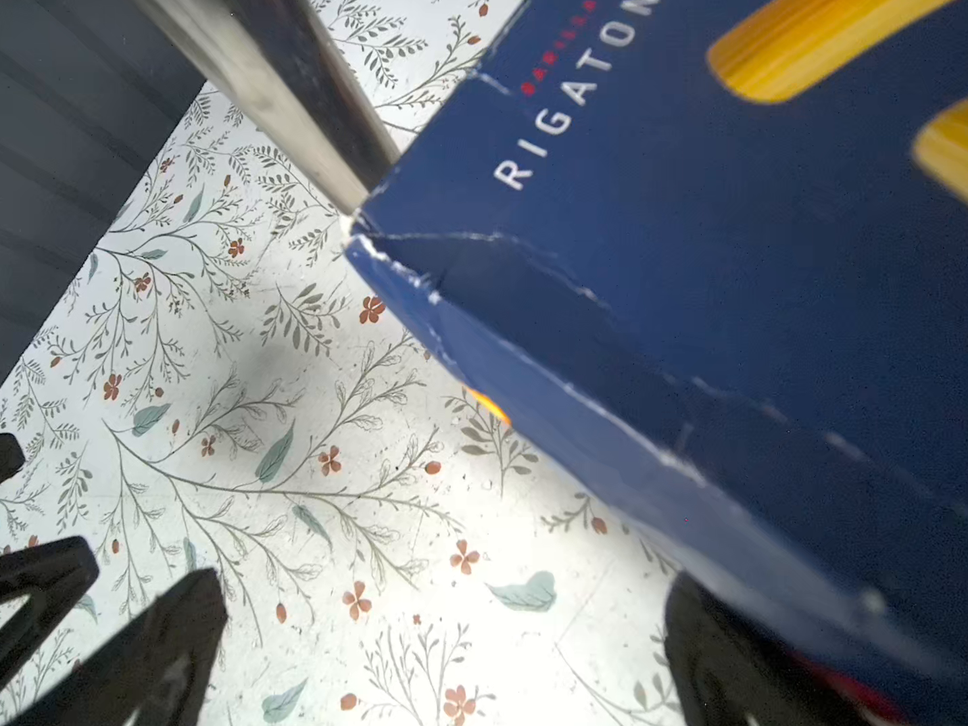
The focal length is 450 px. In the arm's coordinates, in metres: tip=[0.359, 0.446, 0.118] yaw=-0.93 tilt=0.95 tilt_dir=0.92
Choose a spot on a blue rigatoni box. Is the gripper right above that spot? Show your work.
Blue rigatoni box: at (731, 295)
Going straight down, the gripper lands at: (534, 579)
Error right in the image ≈ 0.058 m
Error up in the image ≈ 0.038 m
Image right, in the arm's axes = (cos(yaw), sin(yaw)) = (cos(-0.93), sin(-0.93)) = (0.598, -0.802)
Image up, in the arm's axes = (-sin(yaw), cos(yaw)) = (0.802, 0.598)
Move = error right · image right + error up · image up = 0.058 · (0.598, -0.802) + 0.038 · (0.802, 0.598) = (0.065, -0.024) m
New position = tip + move = (0.359, 0.446) + (0.065, -0.024) = (0.424, 0.422) m
Length of the move = √(0.065² + (-0.024)²) = 0.069 m
Lined up (within 0.02 m)? 0.069 ≥ 0.02, so no
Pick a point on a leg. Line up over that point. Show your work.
Leg: at (253, 48)
Going straight down, the gripper lands at: (534, 579)
Error right in the image ≈ -0.018 m
Error up in the image ≈ 0.096 m
Image right, in the arm's axes = (cos(yaw), sin(yaw)) = (cos(-0.93), sin(-0.93)) = (0.598, -0.802)
Image up, in the arm's axes = (-sin(yaw), cos(yaw)) = (0.802, 0.598)
Move = error right · image right + error up · image up = -0.018 · (0.598, -0.802) + 0.096 · (0.802, 0.598) = (0.066, 0.072) m
New position = tip + move = (0.359, 0.446) + (0.066, 0.072) = (0.425, 0.518) m
Length of the move = √(0.066² + 0.072²) = 0.098 m
Lined up before moving (within 0.02 m)? 0.098 ≥ 0.02, so no
